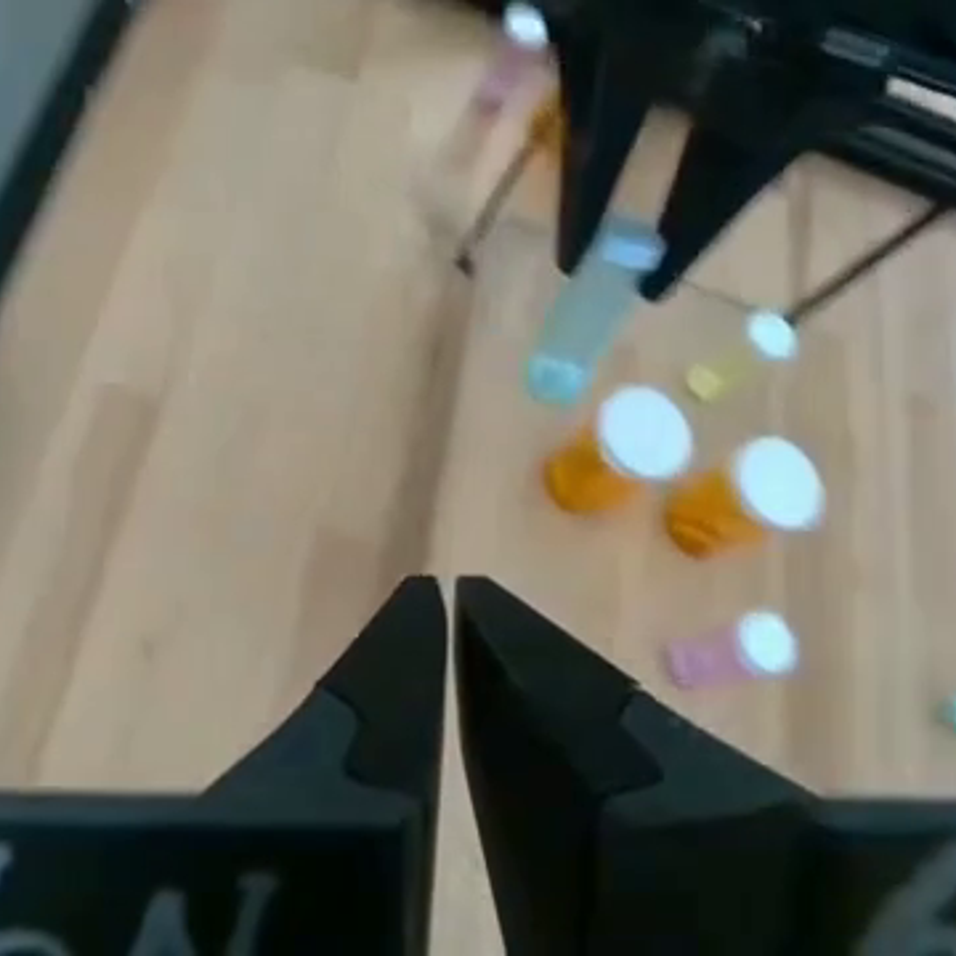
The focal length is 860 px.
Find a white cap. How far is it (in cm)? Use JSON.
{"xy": [779, 487], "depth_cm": 39.3}
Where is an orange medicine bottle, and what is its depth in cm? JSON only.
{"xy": [633, 450], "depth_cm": 38.0}
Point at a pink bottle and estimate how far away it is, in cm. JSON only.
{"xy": [744, 651], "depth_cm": 36.3}
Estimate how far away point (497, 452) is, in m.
0.443
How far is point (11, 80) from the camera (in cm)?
147.7
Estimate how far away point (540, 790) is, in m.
0.070
